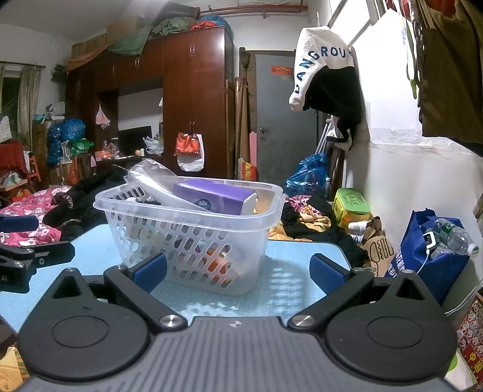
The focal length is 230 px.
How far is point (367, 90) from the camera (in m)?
1.033
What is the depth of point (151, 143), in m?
2.642
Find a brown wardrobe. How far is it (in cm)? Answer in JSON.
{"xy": [192, 64], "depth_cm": 219.8}
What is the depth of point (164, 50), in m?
2.164
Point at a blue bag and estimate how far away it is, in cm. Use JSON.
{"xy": [309, 177], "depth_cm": 156.8}
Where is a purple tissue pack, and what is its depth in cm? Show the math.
Pixel: (219, 197)
Opposite edges: (172, 187), (254, 206)
Span in pixels = sqrt((254 - 172)^2 + (206 - 187)^2) = 84 px
True span ≈ 13.1 cm
Depth = focal length * true span / span in pixels = 230 * 13.1 / 84 = 35.9 cm
